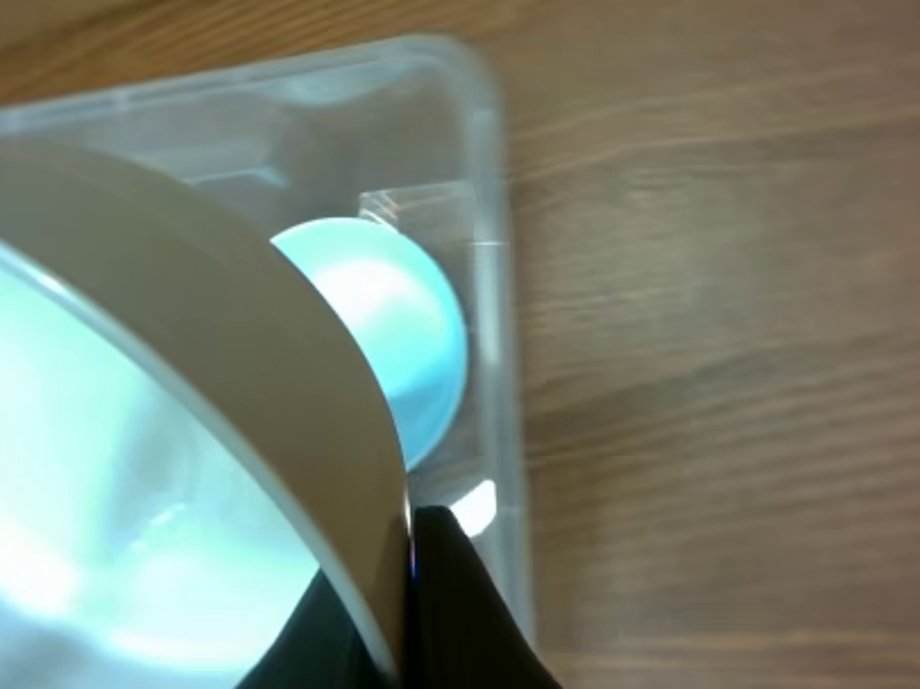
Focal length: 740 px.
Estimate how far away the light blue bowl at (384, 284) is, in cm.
34.1
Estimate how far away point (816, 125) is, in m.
0.331
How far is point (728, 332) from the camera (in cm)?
33.1
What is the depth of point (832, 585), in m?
0.307
